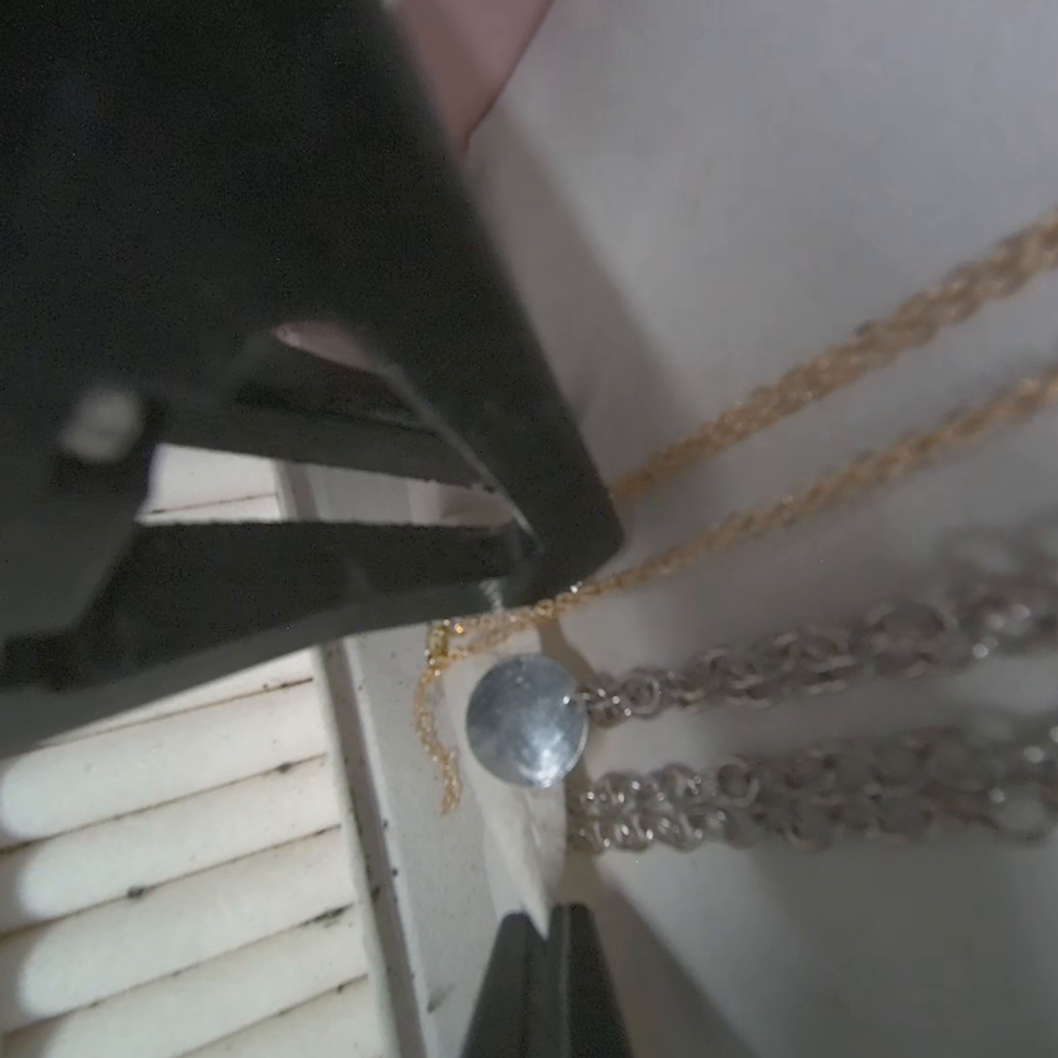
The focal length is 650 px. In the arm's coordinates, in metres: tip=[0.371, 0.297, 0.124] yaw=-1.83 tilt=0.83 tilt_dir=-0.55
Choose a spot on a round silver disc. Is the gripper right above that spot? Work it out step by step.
Round silver disc: at (527, 723)
Where the gripper would land: (498, 898)
Offset right in the picture ≈ -0.004 m
Offset up in the picture ≈ 0.026 m
Picture right, in the arm's axes = (cos(yaw), sin(yaw)) = (cos(-1.83), sin(-1.83)) = (-0.256, -0.967)
Picture up, in the arm's axes = (-sin(yaw), cos(yaw)) = (0.967, -0.256)
Move = offset right × picture right + offset up × picture up = -0.004 × (-0.256, -0.967) + 0.026 × (0.967, -0.256) = (0.026, -0.003) m
Goal = tip + move = (0.371, 0.297) + (0.026, -0.003) = (0.397, 0.294) m
Distance to move = √(0.026² + (-0.003)²) = 0.026 m
Lined up (within 0.02 m)? 0.026 ≥ 0.02, so no
